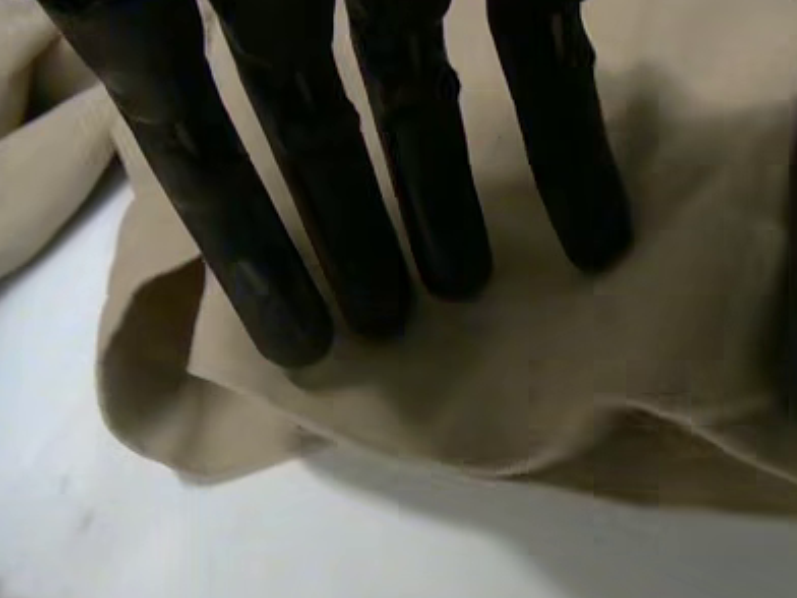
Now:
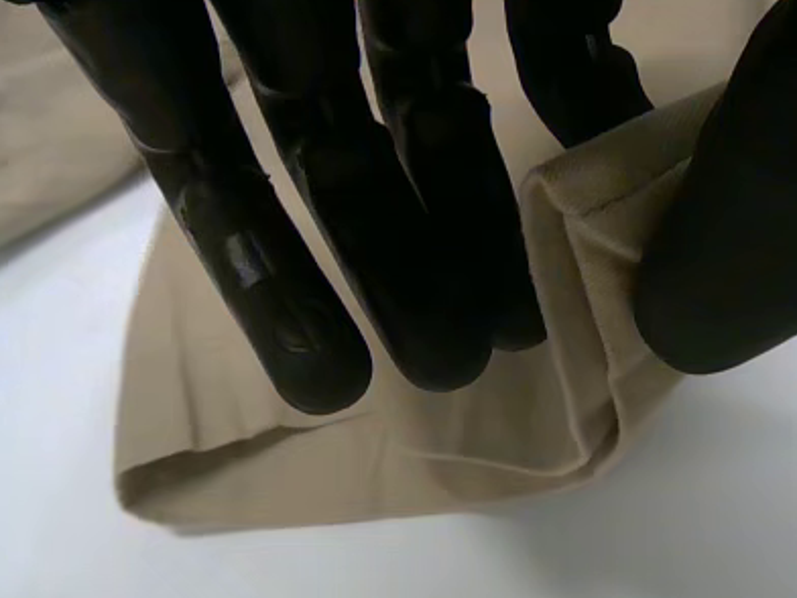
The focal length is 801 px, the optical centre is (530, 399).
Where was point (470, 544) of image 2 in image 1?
[513, 570]
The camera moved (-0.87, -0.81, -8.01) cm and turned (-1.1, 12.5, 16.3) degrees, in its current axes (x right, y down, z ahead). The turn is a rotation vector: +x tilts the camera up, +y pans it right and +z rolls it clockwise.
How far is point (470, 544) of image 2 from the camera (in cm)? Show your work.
Match in image 1: (513, 570)
Lens distortion: small
With the camera's turn undone = (513, 570) rotated by (1.1, -12.5, -16.3) degrees = (386, 581)
Parallax in x = 386 - 470 = -84 px
Pixels from centre = 386 - 530 = -144 px
Depth = (focal length * move right - pixels from centre * move ahead) / parallax = (801 * (-0.87) - (-144) * (-8.01)) / (-84) = (-696.87 - 1153.44) / (-84) = -1850.31 / (-84) = 22.0 cm
